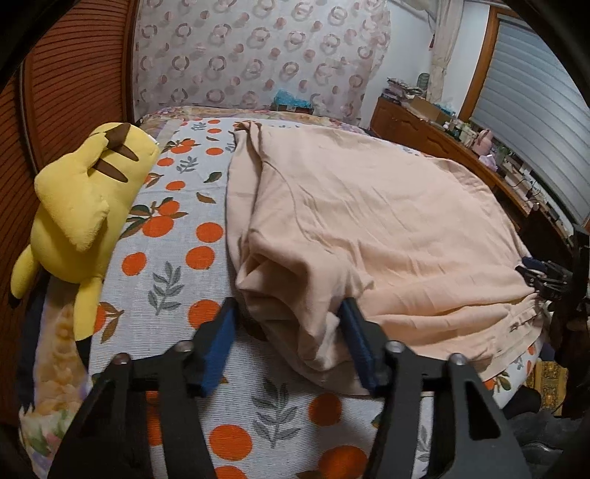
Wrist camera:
Operator: Is the distance from the camera to pixel <232, 226> greater than the distance to pixel <424, 141>? Answer yes or no.
Robot: No.
Operator: Is pixel <176, 97> more distant from the camera than 90 inches? Answer yes or no.
Robot: No.
Operator: Not the pixel distance, the real one: how far is pixel <386, 253> from pixel <137, 280>? In inches, please. No need to be exact. Say it as you would aloud.
Robot: Seven inches.
Operator: What's the camera depth reading for pixel <417, 116>? In inches, please. No need to be exact. Say it as you would aloud.
Robot: Fifty-six inches.
Operator: Length of the straight line joining pixel <176, 97> and pixel <424, 141>? In inches, please. No need to be exact. Say it as you would aloud.
Robot: Eighty-two inches.
Operator: I want to know how far pixel <194, 288> is from the camera. In inches, please. No need to be exact. Say it as you would aloud.
Robot: Five inches.
Operator: Can you tell how far pixel <137, 280> is from the camera? In inches, please. No need to be exact. Say it as you would aloud.
Robot: Five inches.
